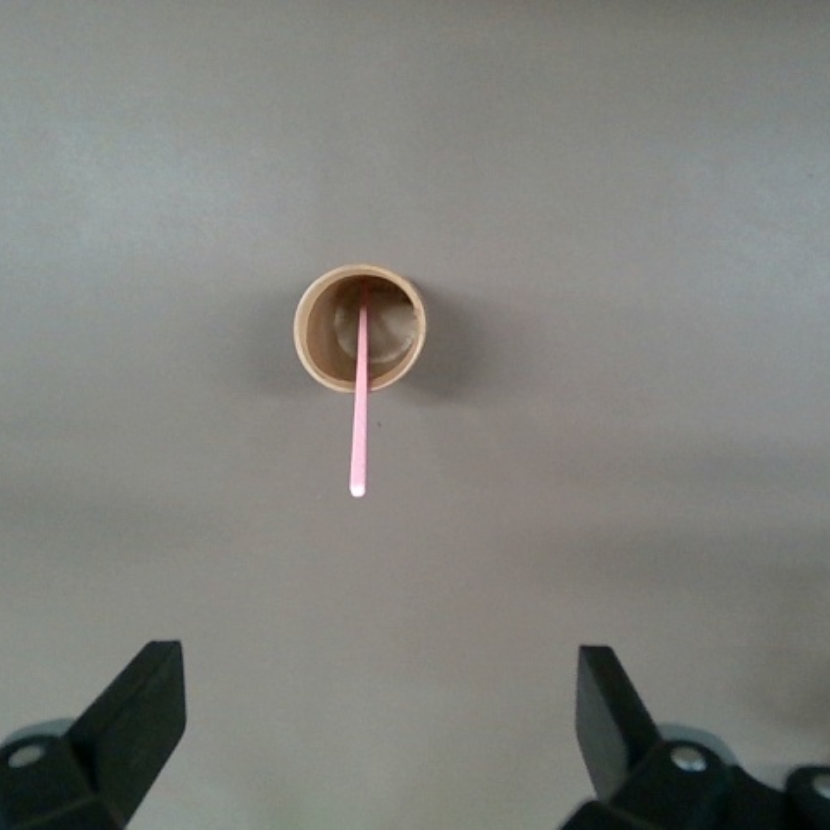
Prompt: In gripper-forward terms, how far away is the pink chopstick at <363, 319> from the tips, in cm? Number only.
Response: 33.5

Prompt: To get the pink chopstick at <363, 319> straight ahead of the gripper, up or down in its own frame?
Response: up

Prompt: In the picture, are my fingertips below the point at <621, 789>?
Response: no

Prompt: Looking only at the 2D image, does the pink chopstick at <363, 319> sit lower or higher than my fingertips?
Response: higher

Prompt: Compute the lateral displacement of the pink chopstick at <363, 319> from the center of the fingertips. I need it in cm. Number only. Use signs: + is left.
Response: +3.5

